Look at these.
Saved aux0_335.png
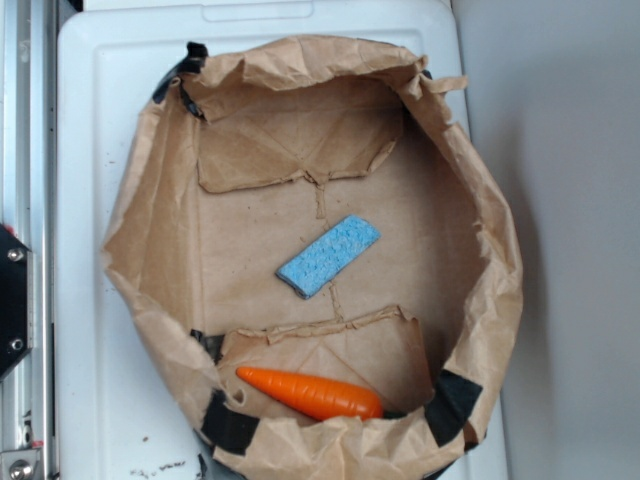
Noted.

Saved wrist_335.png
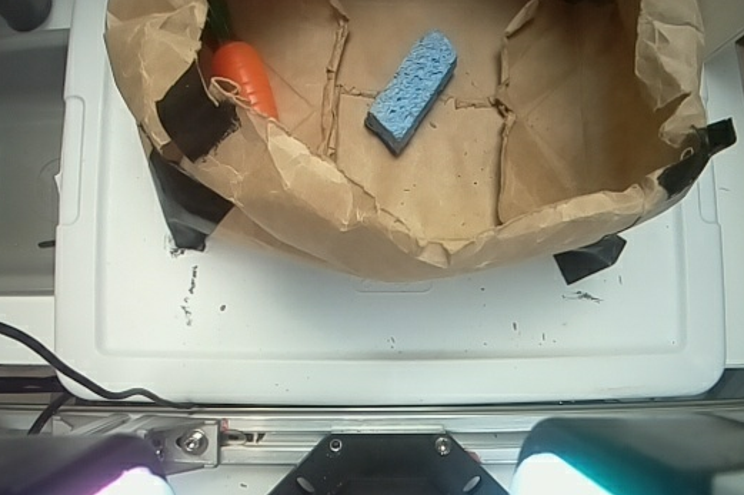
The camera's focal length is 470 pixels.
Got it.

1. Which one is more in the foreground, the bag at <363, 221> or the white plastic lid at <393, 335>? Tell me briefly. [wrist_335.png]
The bag, I think.
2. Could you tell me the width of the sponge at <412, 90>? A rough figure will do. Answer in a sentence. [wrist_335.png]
My estimate is 27 mm.
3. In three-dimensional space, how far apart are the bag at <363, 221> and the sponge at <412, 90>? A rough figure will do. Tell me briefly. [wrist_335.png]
~151 mm
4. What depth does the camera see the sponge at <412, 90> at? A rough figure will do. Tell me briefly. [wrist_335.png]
267 mm from the camera.
